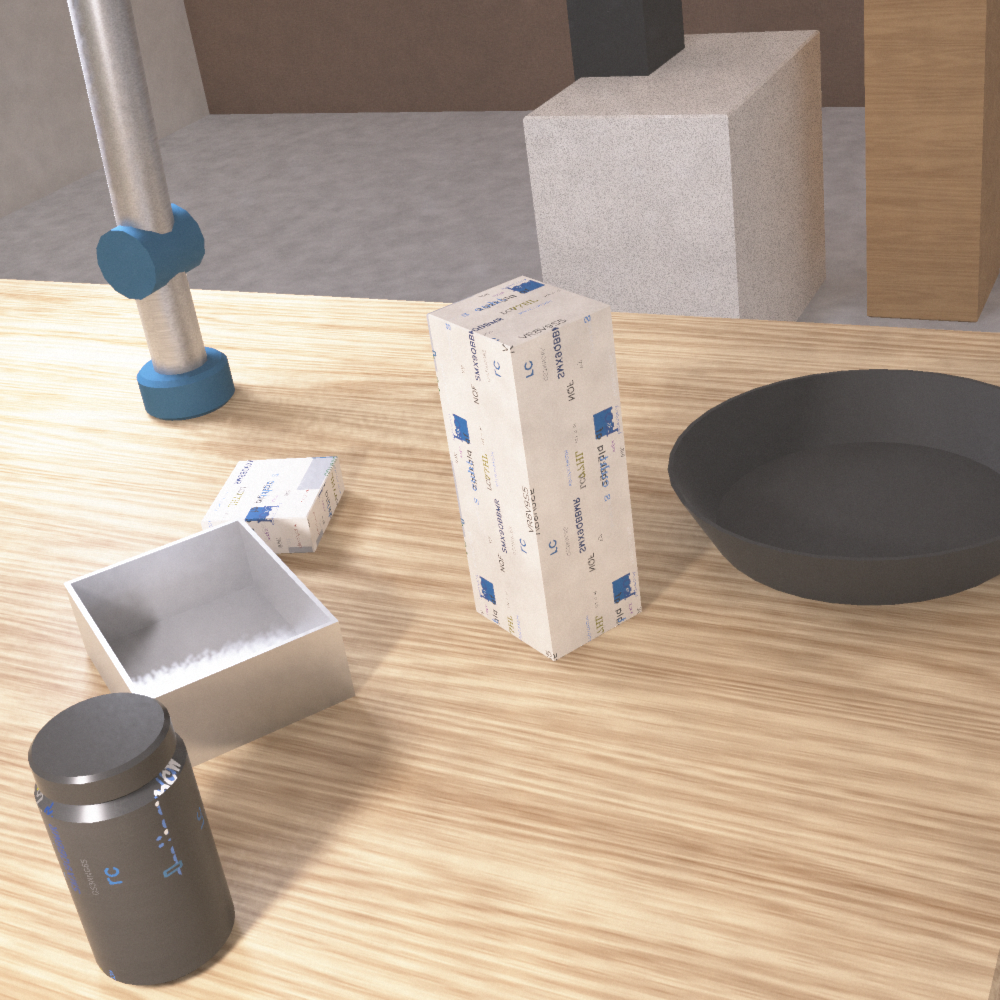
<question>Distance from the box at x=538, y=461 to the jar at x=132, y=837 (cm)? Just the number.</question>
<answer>28.1</answer>
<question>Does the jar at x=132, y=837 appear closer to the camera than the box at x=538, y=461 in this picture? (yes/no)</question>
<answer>Yes</answer>
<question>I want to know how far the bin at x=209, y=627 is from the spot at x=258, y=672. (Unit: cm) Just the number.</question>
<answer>12.5</answer>
